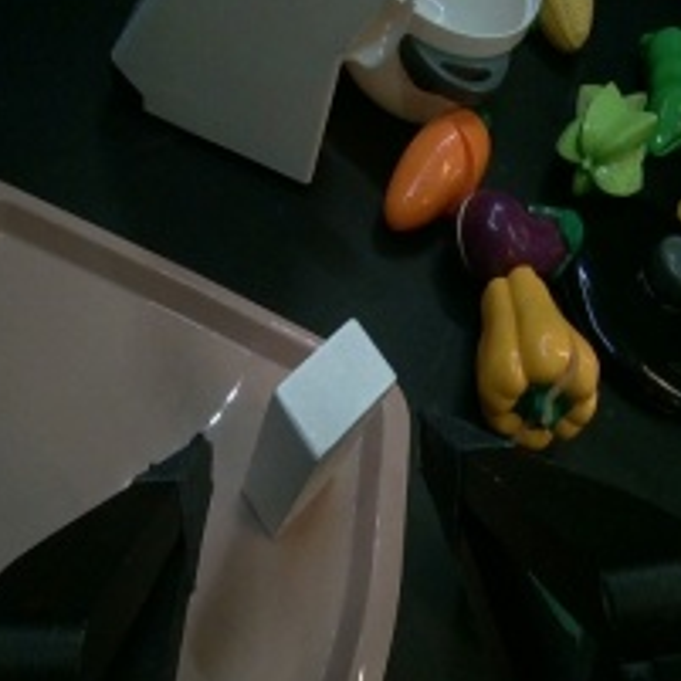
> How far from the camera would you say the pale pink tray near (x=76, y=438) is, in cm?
20.9
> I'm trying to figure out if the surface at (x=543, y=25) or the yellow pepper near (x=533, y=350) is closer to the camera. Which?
yellow pepper near (x=533, y=350)
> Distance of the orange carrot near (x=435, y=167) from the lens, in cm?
28.6
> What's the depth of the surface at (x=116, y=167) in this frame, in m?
0.266
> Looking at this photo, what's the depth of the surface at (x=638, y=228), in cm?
32.5
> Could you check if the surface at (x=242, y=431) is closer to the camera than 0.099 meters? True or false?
false
